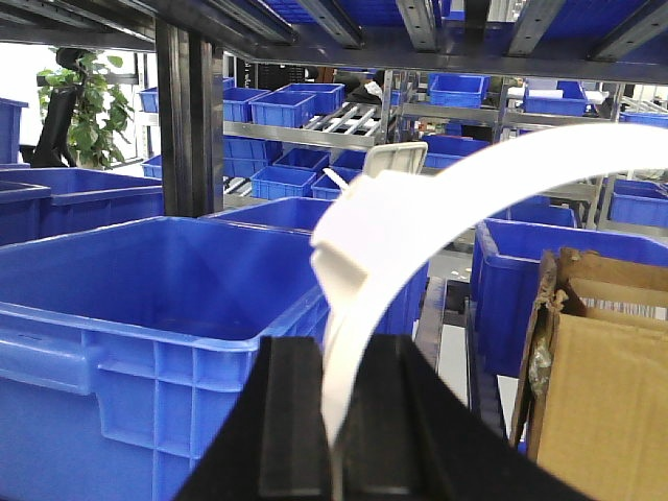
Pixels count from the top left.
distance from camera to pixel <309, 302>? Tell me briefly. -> Around 0.411 m.
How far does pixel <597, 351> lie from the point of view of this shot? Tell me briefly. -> The camera is 0.371 m from pixel <597, 351>.
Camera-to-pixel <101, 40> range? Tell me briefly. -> About 1.104 m from the camera.
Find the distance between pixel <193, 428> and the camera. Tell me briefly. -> Roughly 0.326 m from the viewpoint.
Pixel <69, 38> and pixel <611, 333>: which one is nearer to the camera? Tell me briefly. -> That's pixel <611, 333>.
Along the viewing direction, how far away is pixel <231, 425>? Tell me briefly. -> Close to 0.086 m.
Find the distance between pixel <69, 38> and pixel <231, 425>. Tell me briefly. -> I get 1.262 m.
